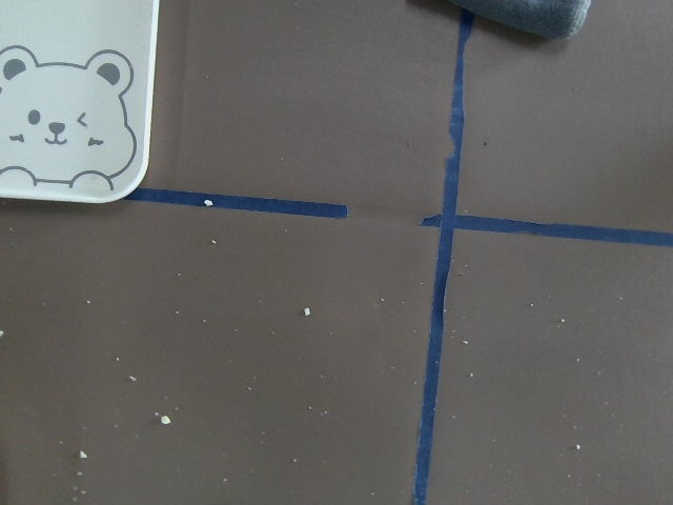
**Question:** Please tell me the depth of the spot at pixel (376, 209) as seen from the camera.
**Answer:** 35 cm

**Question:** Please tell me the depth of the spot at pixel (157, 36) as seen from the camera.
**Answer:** 35 cm

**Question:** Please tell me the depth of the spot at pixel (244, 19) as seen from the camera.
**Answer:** 35 cm

